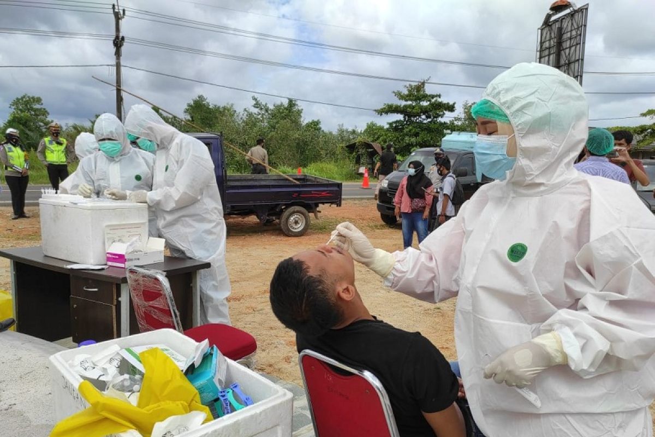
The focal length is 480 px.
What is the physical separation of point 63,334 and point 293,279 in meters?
3.34

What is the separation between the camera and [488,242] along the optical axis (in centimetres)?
156

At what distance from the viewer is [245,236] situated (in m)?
9.53

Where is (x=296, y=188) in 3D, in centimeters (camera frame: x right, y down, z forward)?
(-60, -58, 919)

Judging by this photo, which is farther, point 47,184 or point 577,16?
point 47,184

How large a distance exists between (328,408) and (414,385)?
0.32 metres

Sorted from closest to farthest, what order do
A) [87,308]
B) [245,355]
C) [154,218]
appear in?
[245,355], [87,308], [154,218]

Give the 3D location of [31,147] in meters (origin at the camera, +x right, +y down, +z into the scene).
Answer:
(-18.80, -4.50, 30.75)

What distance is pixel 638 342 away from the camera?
48.8 inches

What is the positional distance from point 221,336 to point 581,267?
1.95 metres

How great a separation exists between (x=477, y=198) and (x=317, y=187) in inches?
303

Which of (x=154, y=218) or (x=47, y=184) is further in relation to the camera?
(x=47, y=184)

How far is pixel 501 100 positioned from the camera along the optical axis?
60.1 inches

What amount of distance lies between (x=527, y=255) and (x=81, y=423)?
1.31m

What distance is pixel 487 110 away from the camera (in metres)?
1.64

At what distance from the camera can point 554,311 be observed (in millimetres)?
1417

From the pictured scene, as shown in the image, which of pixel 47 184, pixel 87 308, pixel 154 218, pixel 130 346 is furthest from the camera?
pixel 47 184

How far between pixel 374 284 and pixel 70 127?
30.4m

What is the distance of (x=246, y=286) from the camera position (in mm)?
6109

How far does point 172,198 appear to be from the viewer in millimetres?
3662

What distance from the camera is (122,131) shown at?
173 inches

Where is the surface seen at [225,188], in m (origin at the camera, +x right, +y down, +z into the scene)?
(-1.74, -0.51, 8.27)

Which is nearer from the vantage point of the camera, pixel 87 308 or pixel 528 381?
pixel 528 381
